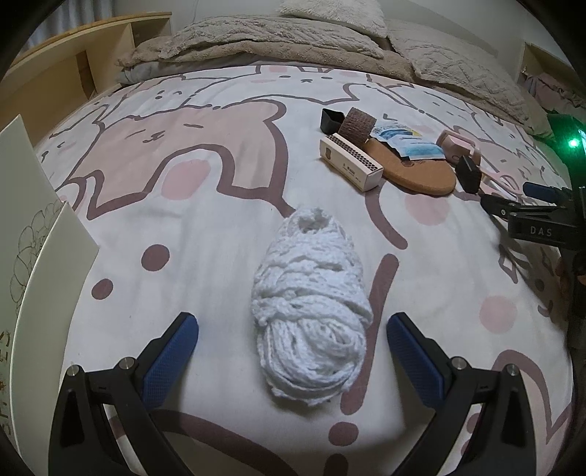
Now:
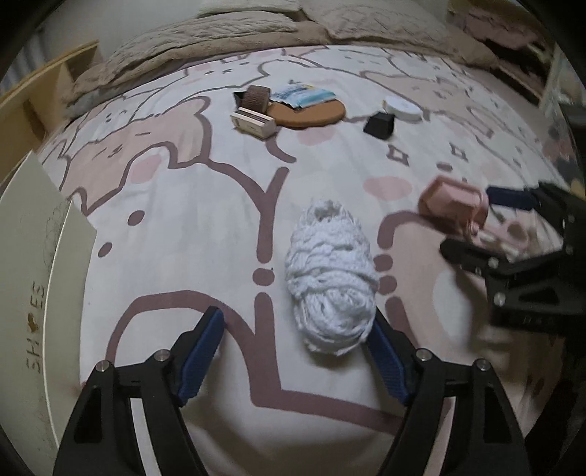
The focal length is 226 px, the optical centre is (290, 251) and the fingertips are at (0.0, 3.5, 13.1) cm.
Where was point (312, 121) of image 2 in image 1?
[425, 185]
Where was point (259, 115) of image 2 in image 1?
[362, 154]
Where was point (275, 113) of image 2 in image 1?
[378, 157]
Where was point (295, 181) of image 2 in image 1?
[409, 284]
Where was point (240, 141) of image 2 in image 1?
[327, 183]
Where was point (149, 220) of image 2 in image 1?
[176, 274]
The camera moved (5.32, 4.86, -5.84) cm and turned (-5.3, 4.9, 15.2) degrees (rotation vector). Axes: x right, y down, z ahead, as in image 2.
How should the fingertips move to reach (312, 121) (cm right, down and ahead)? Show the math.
Match in image 1: (425, 185)
Lens distortion: too large to triangulate
Depth by eye ≈ 21.5 cm
Right of the camera ≈ 2.4 cm
Down from the camera ≈ -14.2 cm
From the fingertips = (right, down, depth) - fingertips = (2.4, -14.2, 21.5) - (0.0, 3.5, 13.1) = (2.4, -17.7, 8.4) cm
Between the fingers? no
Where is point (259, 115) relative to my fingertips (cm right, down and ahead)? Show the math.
Match in image 1: (362, 154)
Lens distortion: too large to triangulate
Depth by eye ≈ 21.0 cm
Right of the camera ≈ -3.4 cm
Down from the camera ≈ -14.7 cm
From the fingertips = (right, down, depth) - fingertips = (-3.4, -14.7, 21.0) - (0.0, 3.5, 13.1) = (-3.4, -18.2, 7.9) cm
Between the fingers? no
